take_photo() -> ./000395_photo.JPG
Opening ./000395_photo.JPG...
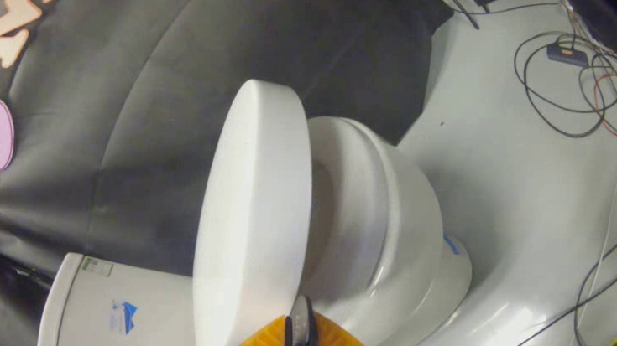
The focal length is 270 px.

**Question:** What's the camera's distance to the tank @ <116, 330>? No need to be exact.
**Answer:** 12 inches.

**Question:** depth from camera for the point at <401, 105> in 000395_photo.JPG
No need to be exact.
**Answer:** 29 inches.

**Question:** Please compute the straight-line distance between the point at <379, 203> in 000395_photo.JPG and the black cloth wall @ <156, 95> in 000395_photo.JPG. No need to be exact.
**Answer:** 22 inches.

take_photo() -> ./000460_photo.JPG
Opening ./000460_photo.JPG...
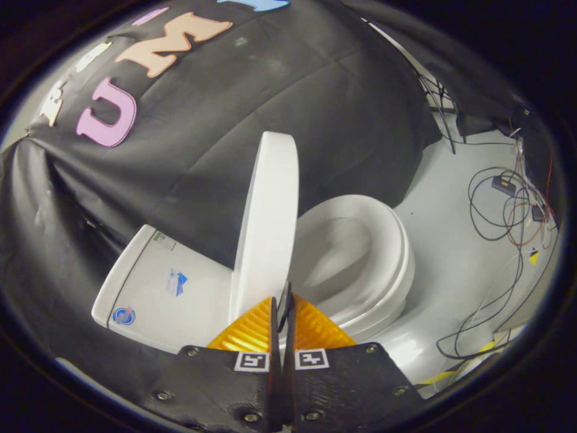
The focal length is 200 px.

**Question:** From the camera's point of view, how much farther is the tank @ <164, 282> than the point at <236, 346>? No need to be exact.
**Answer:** 12 inches.

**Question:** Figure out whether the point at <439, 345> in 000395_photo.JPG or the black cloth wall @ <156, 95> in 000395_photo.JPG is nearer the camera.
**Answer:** The point at <439, 345> in 000395_photo.JPG.

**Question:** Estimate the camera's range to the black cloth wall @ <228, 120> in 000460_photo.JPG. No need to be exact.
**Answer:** 21 inches.

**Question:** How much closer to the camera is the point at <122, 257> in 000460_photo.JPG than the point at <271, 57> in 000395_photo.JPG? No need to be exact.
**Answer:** 10 inches.

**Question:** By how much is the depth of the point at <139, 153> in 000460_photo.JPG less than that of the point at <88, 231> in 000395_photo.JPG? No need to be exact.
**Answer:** 3 inches.

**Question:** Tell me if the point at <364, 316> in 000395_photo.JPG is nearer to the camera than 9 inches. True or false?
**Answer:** True.

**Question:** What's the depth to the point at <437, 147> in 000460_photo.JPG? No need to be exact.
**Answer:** 32 inches.

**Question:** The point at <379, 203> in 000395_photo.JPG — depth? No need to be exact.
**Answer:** 8 inches.

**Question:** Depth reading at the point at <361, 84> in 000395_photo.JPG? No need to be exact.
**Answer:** 26 inches.

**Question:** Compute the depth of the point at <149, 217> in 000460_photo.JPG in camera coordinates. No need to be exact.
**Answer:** 28 inches.

